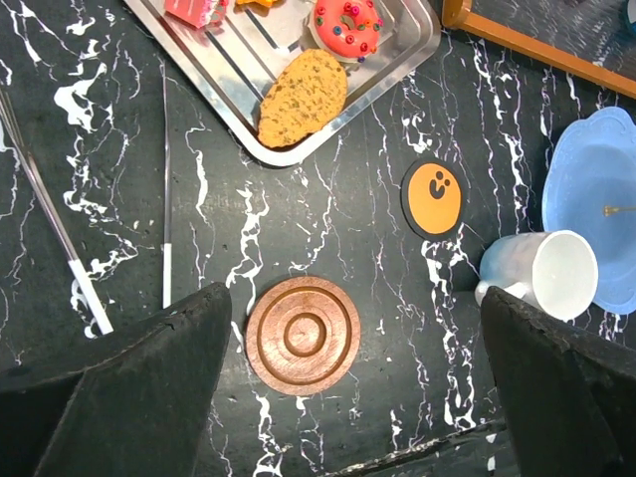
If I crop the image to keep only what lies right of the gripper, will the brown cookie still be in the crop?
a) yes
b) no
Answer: b
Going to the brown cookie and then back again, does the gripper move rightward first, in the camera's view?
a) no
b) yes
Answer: a
